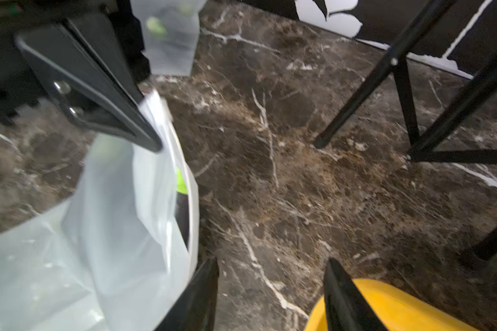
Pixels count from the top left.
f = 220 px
Sideways and up-down adjustment to point the claw at the white bag near (58,280) (centimeters)? Tell me briefly.
Move 27.4 cm left and 18.6 cm down.
Estimate how much forward motion is left before the fingertips draw level with the white bag near (58,280). Answer in centimeters. Tell me briefly.
The white bag near (58,280) is 11.7 cm ahead.
